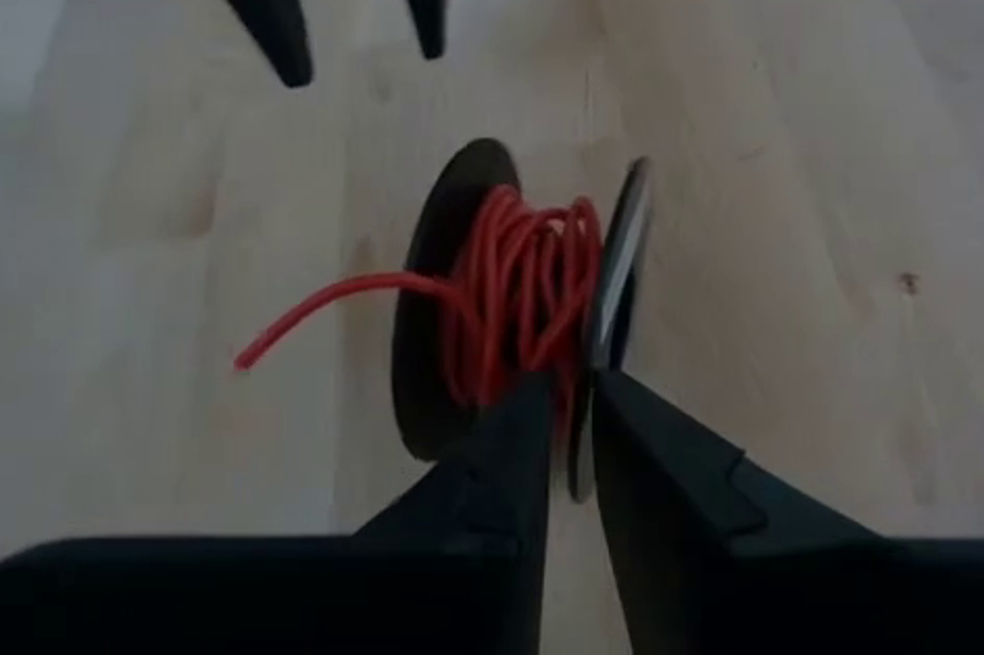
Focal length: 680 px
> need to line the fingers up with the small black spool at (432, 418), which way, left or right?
Left
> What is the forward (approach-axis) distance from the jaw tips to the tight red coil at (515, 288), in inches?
0.9in
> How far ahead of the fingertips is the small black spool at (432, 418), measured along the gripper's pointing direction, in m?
0.016m
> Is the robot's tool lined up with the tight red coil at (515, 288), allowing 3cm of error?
Yes
